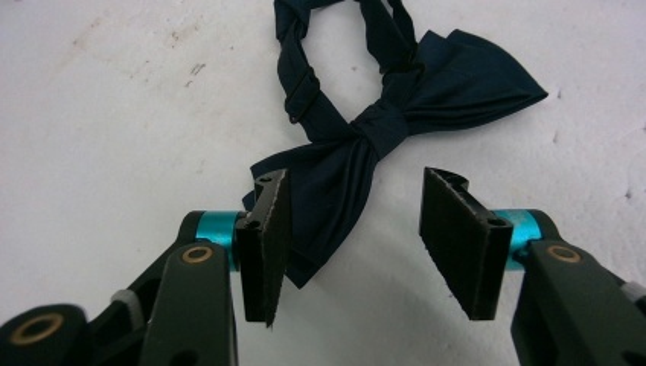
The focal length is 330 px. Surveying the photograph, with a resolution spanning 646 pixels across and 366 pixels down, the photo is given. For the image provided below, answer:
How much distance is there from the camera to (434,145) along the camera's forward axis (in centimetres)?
13.0

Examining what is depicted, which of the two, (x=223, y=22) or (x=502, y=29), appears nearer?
(x=502, y=29)

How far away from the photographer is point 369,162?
113 millimetres

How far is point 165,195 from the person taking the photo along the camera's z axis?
149 mm

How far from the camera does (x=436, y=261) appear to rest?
0.300 ft

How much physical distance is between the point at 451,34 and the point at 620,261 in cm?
10.3

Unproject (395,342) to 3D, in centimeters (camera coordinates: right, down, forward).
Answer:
(2.4, 5.2, 10.8)

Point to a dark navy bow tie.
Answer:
(381, 124)

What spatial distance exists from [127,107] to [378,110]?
137 millimetres

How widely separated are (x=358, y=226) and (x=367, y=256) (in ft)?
0.041

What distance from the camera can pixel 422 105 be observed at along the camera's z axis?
11.7 centimetres

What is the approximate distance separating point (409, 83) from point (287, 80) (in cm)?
5.9

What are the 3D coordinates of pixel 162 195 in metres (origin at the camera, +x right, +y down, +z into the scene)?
(-0.073, 0.006, 0.150)

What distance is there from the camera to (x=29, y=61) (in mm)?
211

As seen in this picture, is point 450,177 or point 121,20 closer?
point 450,177

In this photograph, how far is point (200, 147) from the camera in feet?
0.509

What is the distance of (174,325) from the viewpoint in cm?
4.9
